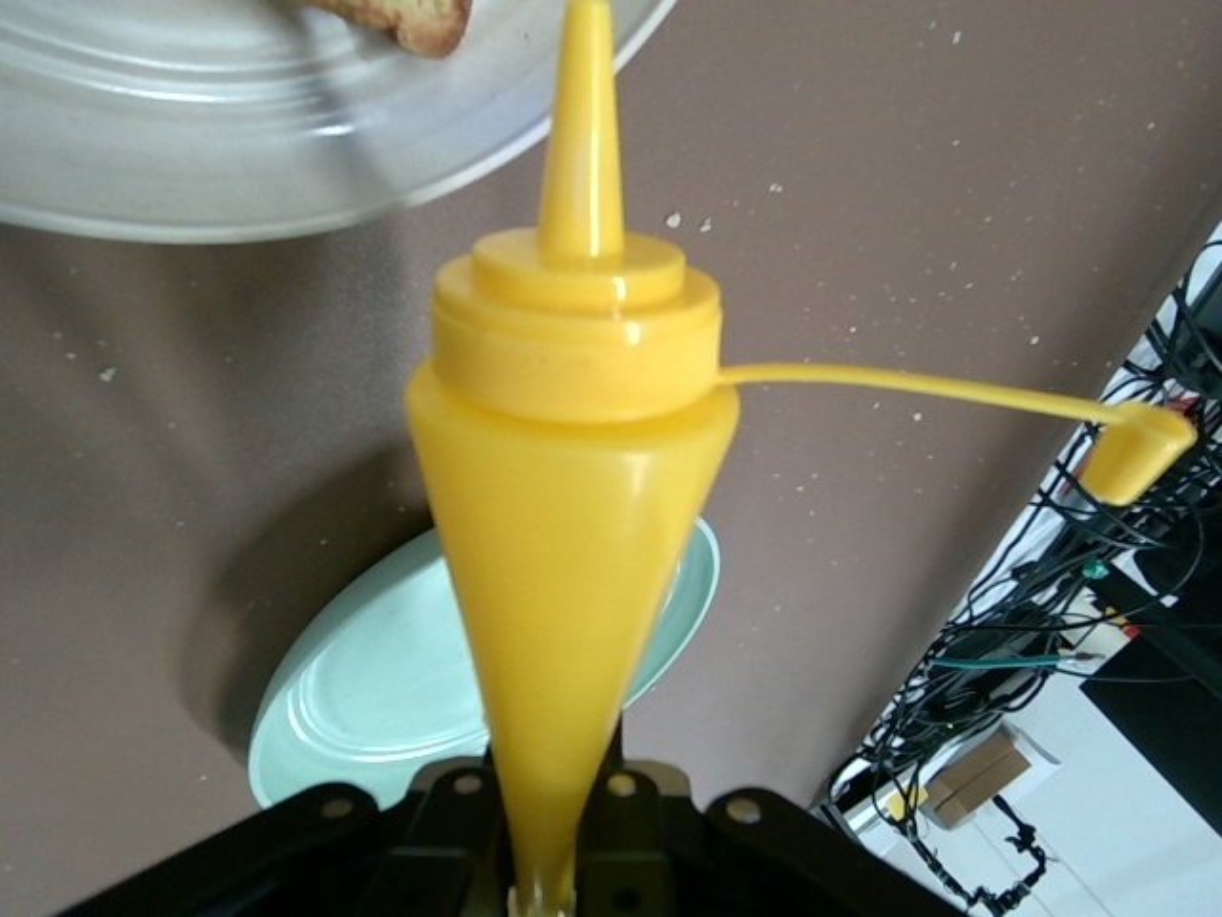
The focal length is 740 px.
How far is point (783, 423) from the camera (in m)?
0.34
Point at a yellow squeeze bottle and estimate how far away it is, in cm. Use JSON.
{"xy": [575, 415], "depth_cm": 8.1}
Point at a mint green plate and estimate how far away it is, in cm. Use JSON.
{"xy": [371, 698], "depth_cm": 29.2}
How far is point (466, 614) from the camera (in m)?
0.10
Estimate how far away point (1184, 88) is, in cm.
33.0
